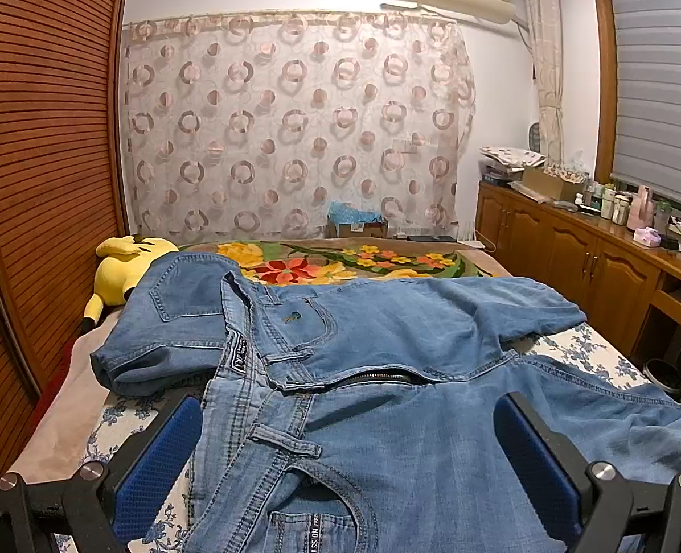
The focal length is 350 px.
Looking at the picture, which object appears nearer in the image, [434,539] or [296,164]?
[434,539]

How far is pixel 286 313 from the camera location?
465mm

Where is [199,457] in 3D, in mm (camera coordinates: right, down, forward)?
(-105, 132, 223)

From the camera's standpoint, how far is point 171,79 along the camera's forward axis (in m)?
1.700

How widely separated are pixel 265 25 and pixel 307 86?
482 mm

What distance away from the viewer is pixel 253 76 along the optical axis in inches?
70.95

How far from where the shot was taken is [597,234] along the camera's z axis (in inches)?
51.43

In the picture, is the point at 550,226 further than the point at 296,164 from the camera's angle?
No

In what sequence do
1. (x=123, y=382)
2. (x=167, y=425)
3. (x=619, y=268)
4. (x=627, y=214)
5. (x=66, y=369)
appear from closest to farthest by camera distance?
(x=167, y=425)
(x=123, y=382)
(x=66, y=369)
(x=619, y=268)
(x=627, y=214)

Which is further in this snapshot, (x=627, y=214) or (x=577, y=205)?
(x=577, y=205)

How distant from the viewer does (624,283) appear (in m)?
1.159

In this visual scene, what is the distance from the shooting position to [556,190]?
163.1 centimetres

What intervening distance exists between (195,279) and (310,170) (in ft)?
5.753

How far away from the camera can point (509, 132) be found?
212.3 centimetres

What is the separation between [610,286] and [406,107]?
1539 mm

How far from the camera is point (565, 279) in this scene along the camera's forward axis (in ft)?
5.051

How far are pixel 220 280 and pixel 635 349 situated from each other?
5.168ft

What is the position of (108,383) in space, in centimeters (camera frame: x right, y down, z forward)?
(-24.0, 10.6, 29.6)

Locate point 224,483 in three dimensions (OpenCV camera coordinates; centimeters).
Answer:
(-8.4, 14.5, 21.1)

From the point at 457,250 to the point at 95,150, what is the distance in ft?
5.119

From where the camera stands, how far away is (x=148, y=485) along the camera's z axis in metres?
0.069

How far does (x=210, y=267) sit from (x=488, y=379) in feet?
1.263

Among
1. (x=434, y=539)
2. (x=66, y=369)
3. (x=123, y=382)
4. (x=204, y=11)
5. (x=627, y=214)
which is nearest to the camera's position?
(x=434, y=539)
